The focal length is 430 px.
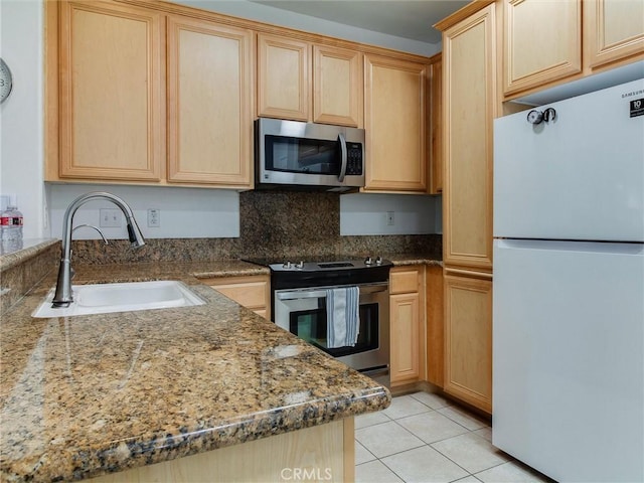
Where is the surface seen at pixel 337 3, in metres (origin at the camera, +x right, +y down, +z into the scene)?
(0.11, -1.63, 2.91)

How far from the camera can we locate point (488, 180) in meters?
2.20

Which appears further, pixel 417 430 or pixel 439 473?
pixel 417 430

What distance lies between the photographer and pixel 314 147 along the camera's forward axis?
2.66m

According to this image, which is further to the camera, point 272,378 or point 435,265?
point 435,265

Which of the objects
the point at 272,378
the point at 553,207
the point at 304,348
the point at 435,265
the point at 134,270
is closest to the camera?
the point at 272,378

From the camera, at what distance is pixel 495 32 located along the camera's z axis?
2.16 m

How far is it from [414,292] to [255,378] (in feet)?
7.46

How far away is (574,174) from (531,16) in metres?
0.83

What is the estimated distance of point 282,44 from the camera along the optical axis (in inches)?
103

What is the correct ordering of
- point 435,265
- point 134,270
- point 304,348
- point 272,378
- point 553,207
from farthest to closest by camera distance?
point 435,265, point 134,270, point 553,207, point 304,348, point 272,378

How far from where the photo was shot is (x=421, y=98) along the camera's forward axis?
10.0ft

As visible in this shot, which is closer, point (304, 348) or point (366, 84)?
point (304, 348)

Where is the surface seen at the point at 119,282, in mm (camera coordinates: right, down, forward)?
(-839, 169, 1764)

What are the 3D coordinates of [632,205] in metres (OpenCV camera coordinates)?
(1.07, -0.12, 1.47)

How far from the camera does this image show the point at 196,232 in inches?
108

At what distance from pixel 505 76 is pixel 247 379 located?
207cm

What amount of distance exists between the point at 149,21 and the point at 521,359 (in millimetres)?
2535

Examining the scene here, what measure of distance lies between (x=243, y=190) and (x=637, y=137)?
6.87ft

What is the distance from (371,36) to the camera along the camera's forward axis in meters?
3.32

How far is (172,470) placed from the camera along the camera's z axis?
20.7 inches

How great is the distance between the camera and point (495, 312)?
201 centimetres

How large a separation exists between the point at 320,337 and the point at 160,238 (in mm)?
1158
